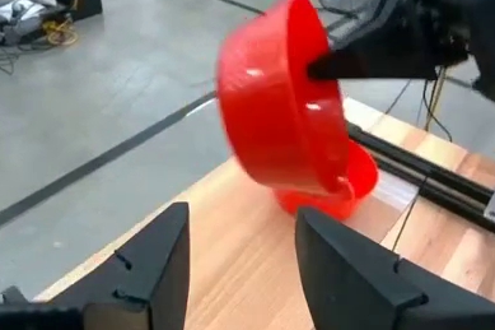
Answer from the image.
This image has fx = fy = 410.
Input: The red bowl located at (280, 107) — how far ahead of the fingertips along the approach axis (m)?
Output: Around 0.124 m forward.
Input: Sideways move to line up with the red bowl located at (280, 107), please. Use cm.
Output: Best guess: 2.8 cm right.
